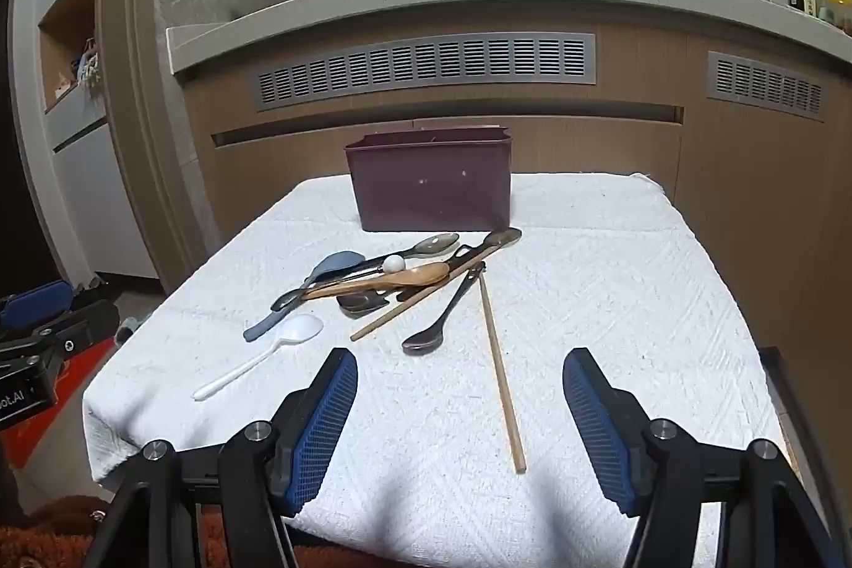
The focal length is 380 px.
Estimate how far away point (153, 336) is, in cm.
28.4
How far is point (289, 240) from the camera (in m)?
0.440
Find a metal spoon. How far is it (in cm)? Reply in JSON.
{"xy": [429, 338], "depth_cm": 27.6}
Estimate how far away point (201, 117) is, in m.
0.615
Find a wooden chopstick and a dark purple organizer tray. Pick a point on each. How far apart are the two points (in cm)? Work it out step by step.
Wooden chopstick: pixel (491, 327), depth ≈ 28.8 cm
Dark purple organizer tray: pixel (426, 179), depth ≈ 40.5 cm
Difference across the image ≈ 14.9 cm
Depth difference = 40.5 − 28.8 = 11.7 cm
Total distance = √(difference across the image² + depth difference²) = √(14.9² + 11.7²) = 18.9 cm
